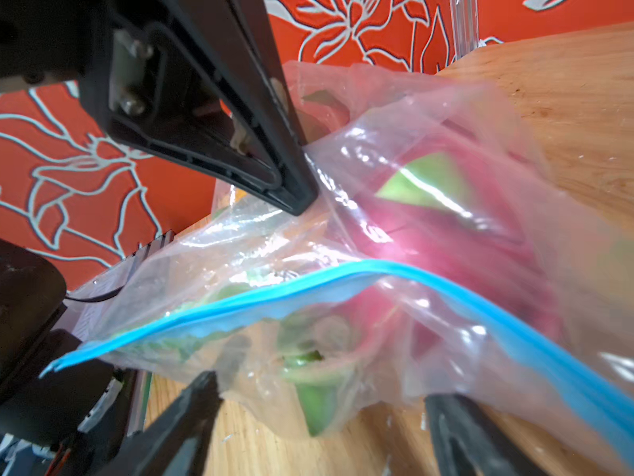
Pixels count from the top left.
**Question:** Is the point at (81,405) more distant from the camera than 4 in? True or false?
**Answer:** true

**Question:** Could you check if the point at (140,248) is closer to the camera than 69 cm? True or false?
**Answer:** true

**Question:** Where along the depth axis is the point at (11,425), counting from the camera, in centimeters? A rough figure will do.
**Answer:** It's about 19 cm away.

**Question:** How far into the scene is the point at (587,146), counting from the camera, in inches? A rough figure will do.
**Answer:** It's about 9 in away.

